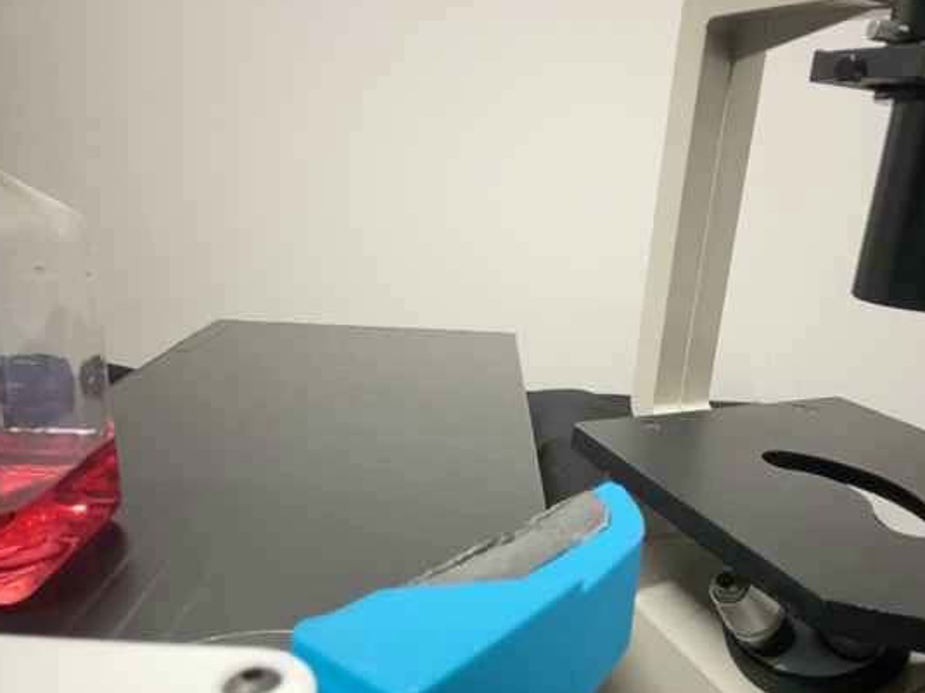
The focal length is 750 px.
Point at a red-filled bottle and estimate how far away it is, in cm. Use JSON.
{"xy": [47, 455], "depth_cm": 24.9}
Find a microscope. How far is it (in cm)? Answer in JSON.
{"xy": [858, 623], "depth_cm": 22.8}
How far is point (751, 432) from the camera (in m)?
0.368
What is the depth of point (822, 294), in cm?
101.1
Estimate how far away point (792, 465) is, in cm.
34.7
